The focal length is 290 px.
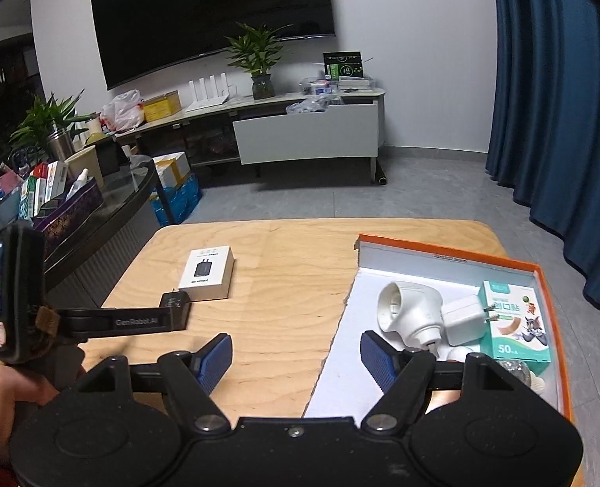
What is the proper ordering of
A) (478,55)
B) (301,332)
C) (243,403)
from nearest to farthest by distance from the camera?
1. (243,403)
2. (301,332)
3. (478,55)

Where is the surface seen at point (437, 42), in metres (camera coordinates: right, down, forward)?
(0.693, -1.042, 1.113)

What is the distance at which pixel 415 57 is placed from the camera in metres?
1.20

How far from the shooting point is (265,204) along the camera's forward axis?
127.1cm

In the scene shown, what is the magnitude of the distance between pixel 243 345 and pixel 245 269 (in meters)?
0.12

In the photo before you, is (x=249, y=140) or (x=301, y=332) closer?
(x=301, y=332)

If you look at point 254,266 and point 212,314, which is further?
point 254,266

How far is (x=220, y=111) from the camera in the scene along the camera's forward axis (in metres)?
1.18

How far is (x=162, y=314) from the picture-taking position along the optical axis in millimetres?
215

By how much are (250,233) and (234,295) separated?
0.13 metres

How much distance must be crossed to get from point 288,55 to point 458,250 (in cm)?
142.6

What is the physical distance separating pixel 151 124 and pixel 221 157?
0.41m

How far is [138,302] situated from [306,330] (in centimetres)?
22.6

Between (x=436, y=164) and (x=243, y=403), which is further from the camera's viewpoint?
(x=436, y=164)

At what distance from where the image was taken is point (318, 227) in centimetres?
42.7

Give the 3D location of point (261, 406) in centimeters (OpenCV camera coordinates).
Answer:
(-3.3, 13.7, 21.9)

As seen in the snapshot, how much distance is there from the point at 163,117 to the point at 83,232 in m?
1.17

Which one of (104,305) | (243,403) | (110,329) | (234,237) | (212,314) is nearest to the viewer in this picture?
(110,329)

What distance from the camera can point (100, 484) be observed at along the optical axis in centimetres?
2.8

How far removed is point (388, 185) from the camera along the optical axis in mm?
1317

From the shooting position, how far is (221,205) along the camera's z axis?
1313 mm

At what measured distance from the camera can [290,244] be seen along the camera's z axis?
40.2 cm

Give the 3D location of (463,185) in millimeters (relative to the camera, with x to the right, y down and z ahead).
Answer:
(817, -309, 1291)
